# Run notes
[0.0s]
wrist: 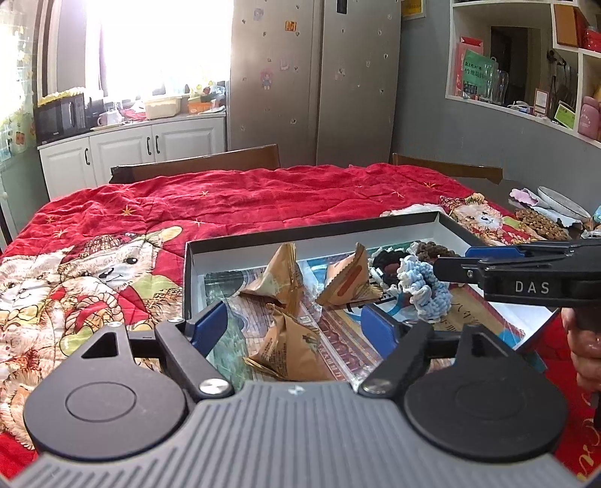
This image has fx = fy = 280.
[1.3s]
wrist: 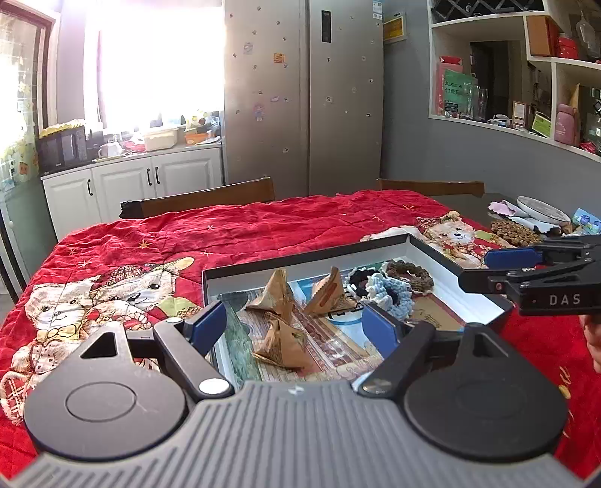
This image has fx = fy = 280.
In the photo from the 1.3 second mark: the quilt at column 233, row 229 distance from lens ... 51.3 cm.
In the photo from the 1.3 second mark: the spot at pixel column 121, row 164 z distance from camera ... 148.8 cm.
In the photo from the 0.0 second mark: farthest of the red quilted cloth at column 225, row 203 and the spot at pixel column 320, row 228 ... The red quilted cloth at column 225, row 203.
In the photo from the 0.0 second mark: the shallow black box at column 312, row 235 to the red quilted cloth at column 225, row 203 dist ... 18.3 cm.
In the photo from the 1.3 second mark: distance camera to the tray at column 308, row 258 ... 37.5 cm.
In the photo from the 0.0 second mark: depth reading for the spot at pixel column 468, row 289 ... 25.5 cm.
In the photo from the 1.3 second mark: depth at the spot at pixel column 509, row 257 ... 19.2 cm.
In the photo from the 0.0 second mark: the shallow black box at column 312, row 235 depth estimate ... 29.6 cm.
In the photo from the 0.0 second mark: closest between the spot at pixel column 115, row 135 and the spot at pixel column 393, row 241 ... The spot at pixel column 393, row 241.
